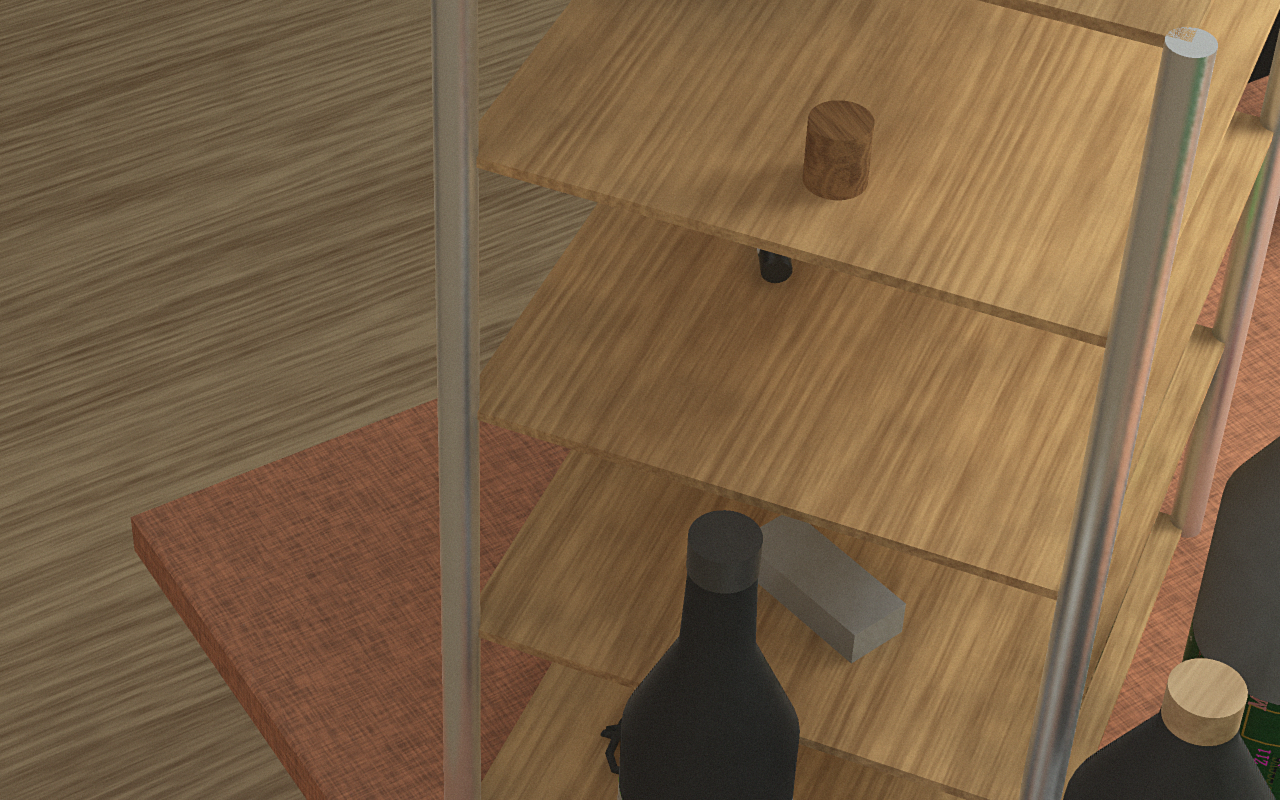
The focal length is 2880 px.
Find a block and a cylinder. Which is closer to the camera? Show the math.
Block: at (827, 589), depth ≈ 132.3 cm
Cylinder: at (838, 150), depth ≈ 110.9 cm
Compare the depths: 110.9 < 132.3
Closer to the camera: cylinder
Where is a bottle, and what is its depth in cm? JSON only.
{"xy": [712, 687], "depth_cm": 118.1}
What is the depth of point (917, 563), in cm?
136.3
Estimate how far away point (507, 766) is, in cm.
144.0
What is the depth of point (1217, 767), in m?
1.091
